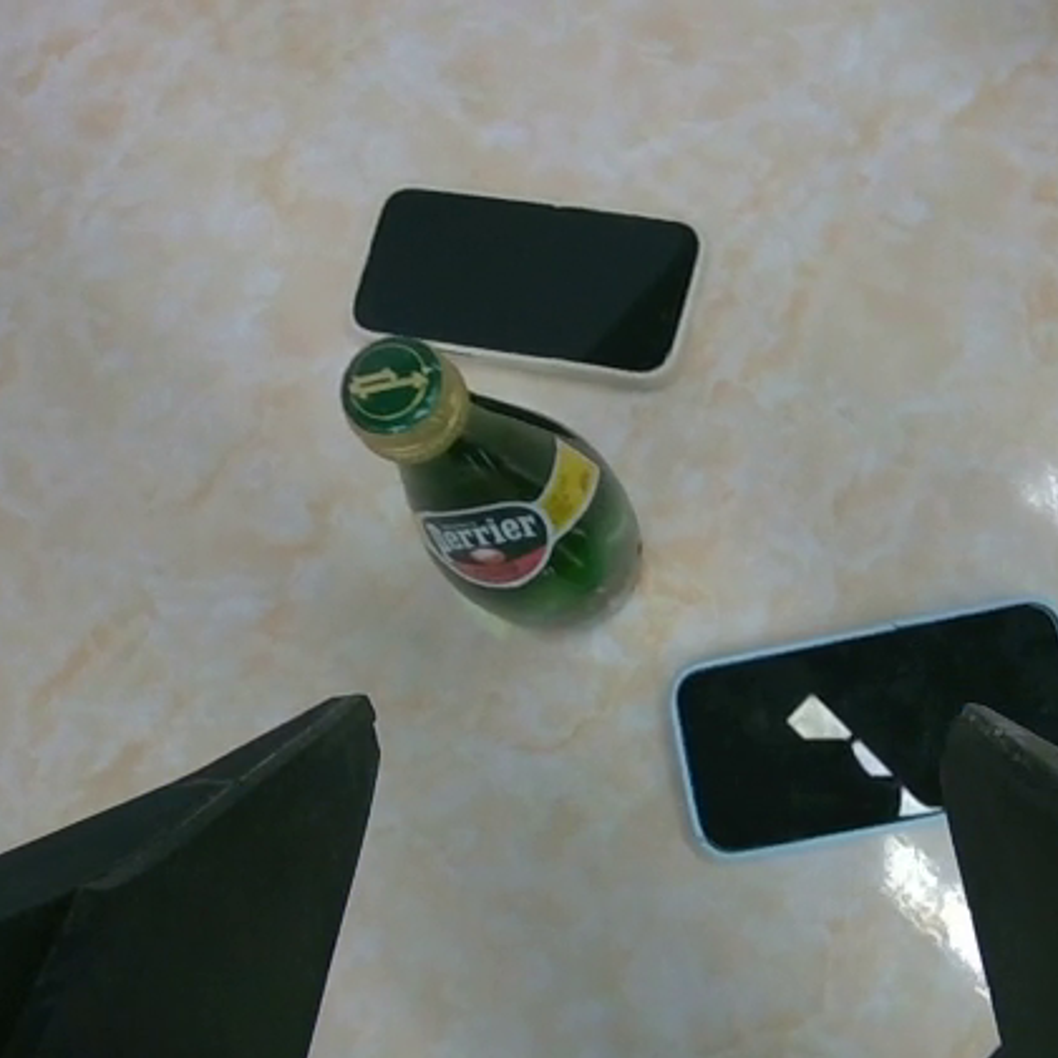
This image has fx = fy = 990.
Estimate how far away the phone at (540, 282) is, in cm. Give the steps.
Real size ≈ 14.7 cm
Opposite edges: (367, 254), (688, 306)
Size in the image = √((688 − 367)² + (306 − 254)²) = 325 px
Distance from the camera = focal length × real size ÷ size in the image = 990 × 14.7 ÷ 325 = 44.8 cm
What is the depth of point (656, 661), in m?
0.396
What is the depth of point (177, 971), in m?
0.091
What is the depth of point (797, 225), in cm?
42.1
